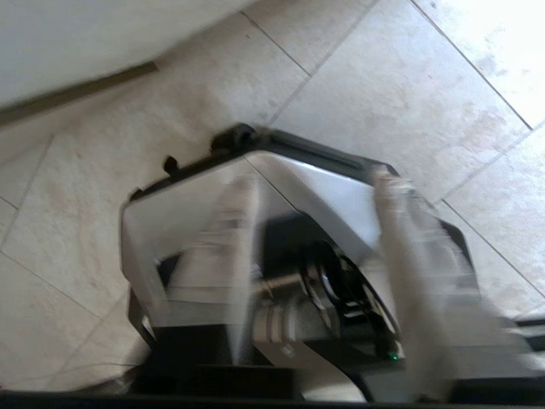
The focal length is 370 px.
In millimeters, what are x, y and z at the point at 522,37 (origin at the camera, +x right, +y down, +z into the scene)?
(369, -246, 520)

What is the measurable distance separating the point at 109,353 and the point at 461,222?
110.5cm

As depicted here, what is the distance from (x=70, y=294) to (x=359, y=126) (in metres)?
0.926

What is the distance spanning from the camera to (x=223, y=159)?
1.554 feet

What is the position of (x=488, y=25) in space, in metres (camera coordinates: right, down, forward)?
(0.319, -0.264, 0.522)

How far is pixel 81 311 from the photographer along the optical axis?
1099mm

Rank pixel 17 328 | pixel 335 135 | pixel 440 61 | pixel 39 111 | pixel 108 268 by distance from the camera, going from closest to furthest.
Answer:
1. pixel 39 111
2. pixel 440 61
3. pixel 335 135
4. pixel 108 268
5. pixel 17 328

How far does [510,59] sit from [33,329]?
145.9cm

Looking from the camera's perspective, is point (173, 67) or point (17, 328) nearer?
point (173, 67)

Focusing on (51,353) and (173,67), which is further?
(51,353)

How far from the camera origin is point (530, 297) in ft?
2.384

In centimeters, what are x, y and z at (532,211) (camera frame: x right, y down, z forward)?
(47.3, 1.2, 63.9)

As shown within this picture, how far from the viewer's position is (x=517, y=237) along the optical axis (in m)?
0.671

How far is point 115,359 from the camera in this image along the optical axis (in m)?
1.195

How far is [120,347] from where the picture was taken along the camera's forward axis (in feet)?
3.782

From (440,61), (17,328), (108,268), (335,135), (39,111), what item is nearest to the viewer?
(39,111)

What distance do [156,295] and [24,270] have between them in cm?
68.2

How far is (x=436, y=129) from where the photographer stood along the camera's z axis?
61.1 centimetres

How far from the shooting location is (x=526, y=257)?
68.7 cm

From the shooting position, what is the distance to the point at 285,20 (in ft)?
1.914

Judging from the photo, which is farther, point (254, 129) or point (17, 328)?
point (17, 328)

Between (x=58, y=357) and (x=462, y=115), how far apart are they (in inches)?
55.54

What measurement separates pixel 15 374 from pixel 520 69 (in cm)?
179.9
